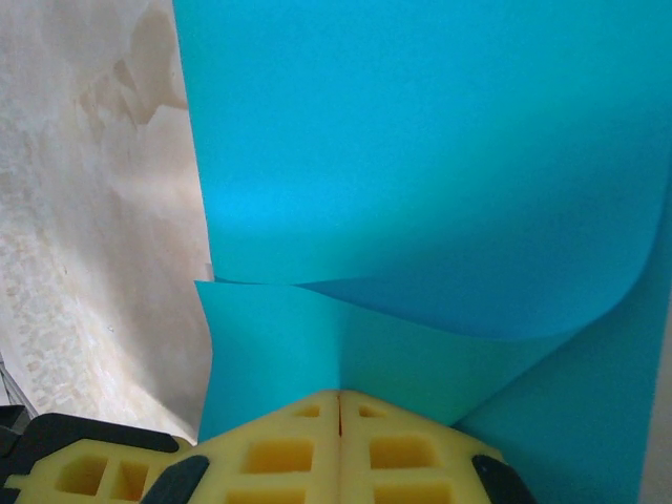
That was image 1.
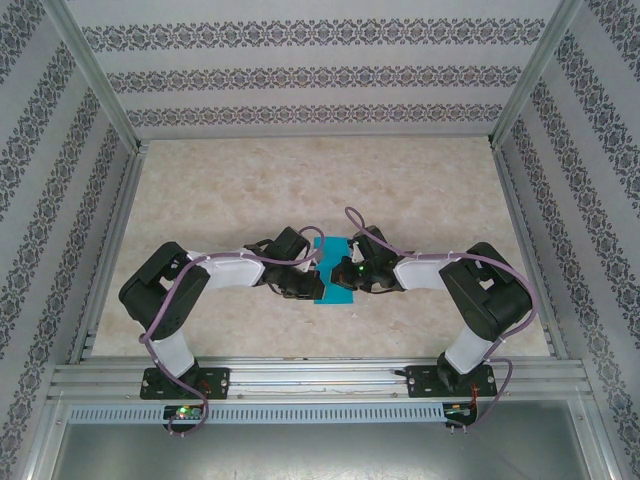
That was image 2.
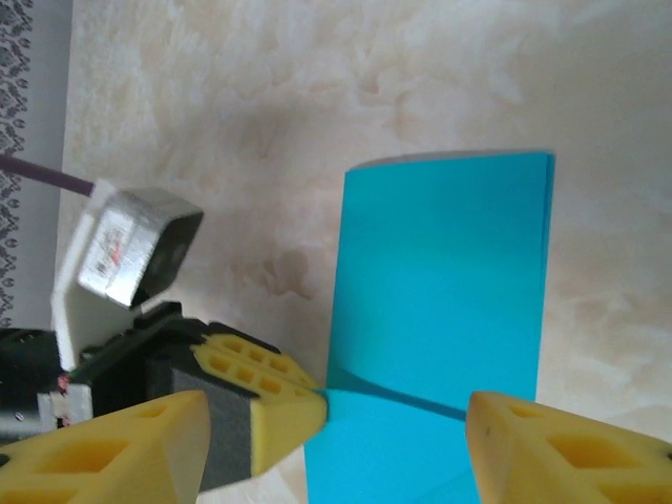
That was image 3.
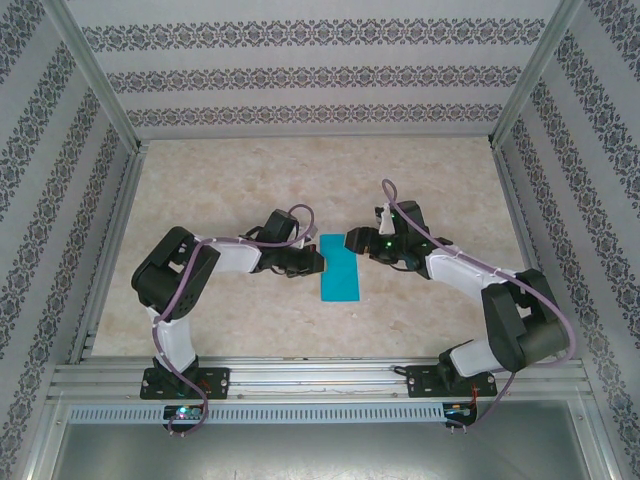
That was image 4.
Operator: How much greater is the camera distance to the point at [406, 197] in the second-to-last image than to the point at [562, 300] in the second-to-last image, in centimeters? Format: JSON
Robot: {"value_cm": 4}
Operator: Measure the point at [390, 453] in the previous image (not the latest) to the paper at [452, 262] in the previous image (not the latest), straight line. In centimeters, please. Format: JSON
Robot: {"value_cm": 9}
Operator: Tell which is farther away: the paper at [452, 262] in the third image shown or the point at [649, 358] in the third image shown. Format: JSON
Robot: {"value": "paper at [452, 262] in the third image shown"}
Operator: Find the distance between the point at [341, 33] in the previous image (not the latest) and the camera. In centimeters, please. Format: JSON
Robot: {"value_cm": 21}
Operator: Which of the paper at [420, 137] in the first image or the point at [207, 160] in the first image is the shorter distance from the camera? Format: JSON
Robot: {"value": "paper at [420, 137] in the first image"}
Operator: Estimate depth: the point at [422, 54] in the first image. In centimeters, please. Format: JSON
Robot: {"value_cm": 7}
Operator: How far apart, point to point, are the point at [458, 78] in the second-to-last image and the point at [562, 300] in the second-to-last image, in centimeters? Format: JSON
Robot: {"value_cm": 10}
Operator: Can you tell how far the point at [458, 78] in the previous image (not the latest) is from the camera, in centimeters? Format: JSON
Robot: {"value_cm": 17}
